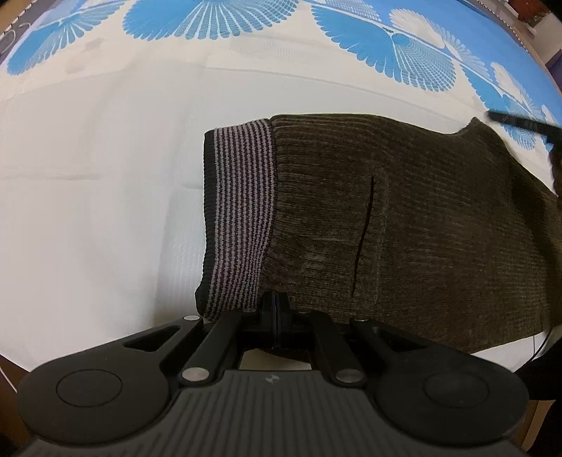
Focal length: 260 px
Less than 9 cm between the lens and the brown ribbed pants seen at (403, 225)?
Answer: no
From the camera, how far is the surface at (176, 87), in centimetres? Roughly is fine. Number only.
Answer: 23
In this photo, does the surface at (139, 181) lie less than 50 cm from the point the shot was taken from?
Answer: yes
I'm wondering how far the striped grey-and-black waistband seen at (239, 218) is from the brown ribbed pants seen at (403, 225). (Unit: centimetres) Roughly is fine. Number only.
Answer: 13
